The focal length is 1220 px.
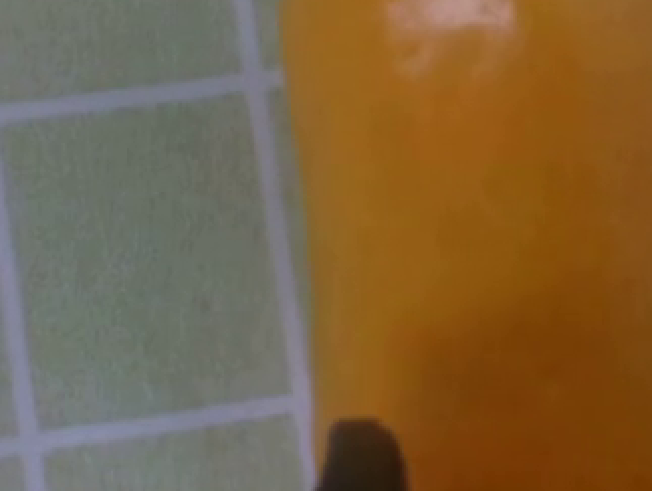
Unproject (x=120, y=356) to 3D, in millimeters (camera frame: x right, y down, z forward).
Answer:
(-31, 17, 183)

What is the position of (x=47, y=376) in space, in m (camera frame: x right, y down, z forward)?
(-0.042, 0.020, 0.182)

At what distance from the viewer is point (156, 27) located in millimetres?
187

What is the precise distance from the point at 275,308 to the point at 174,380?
19mm

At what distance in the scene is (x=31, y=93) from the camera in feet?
0.609

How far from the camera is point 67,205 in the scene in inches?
7.26

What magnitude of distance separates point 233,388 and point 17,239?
40mm

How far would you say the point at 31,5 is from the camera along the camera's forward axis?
0.187 meters

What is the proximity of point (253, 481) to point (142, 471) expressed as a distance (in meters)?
0.017

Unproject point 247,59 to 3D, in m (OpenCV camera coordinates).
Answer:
(-0.012, -0.028, 0.187)

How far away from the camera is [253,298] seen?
0.184 meters

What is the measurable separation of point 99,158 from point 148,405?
38mm

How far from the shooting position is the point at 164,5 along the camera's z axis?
0.187m

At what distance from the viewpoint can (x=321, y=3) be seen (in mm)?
153

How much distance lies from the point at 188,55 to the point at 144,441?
5.9cm

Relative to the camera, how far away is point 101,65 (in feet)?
0.611

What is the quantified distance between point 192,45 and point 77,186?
2.8 centimetres

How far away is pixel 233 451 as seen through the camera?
7.18 inches
